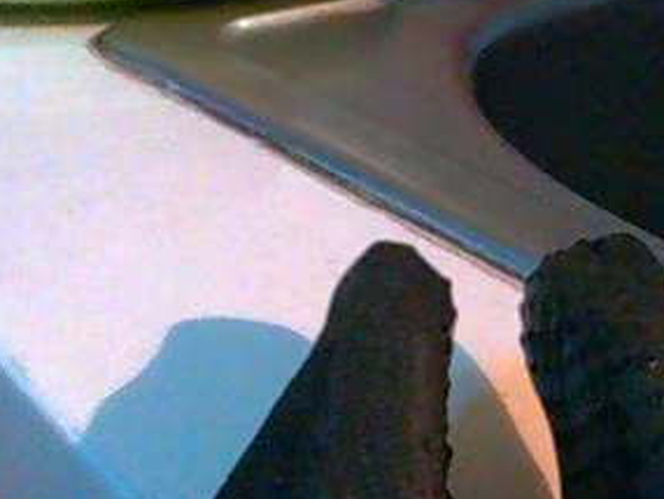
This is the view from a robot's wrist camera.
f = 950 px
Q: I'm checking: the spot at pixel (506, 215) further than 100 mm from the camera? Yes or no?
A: yes
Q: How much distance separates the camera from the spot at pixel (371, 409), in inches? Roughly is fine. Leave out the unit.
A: 3
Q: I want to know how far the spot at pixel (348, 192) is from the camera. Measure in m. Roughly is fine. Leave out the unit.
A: 0.17
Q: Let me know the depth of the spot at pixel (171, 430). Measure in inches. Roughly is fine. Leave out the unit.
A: 5
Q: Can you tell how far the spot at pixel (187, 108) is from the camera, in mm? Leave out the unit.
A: 197
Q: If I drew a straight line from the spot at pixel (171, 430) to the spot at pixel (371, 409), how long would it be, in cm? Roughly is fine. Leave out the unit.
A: 5
